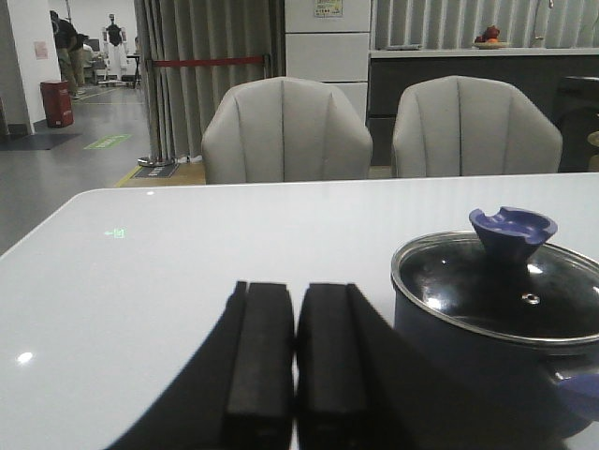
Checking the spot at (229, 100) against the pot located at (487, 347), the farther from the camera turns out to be the spot at (229, 100).
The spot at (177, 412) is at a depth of 6.8 centimeters.
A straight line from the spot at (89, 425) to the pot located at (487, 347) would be 28.8 centimeters long.
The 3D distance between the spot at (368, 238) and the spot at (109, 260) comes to 34.8 centimeters.
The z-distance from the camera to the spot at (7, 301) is 50.2 centimeters.
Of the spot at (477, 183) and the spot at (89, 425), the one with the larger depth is the spot at (477, 183).
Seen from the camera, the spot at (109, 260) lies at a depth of 59.2 centimeters.
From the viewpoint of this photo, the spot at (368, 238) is 65.2 centimeters away.
